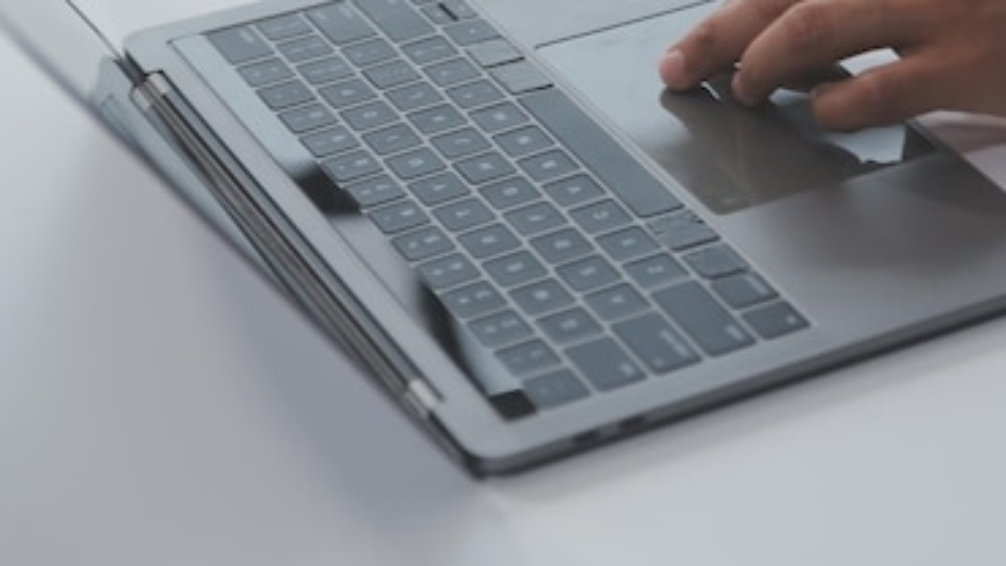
The estimated depth of the laptop keyboard at <504, 191> from the camera is 43.9 inches.
The camera sees point <572, 300> at a depth of 41.9 inches.
From the look of it, point <550, 9> is 48.0 inches from the camera.
The photo places point <686, 330> at a depth of 41.5 inches.
As the crow flies, point <572, 300> to the laptop keyboard at <504, 191> is 2.5 inches.
From the look of it, point <833, 257> is 42.8 inches from the camera.
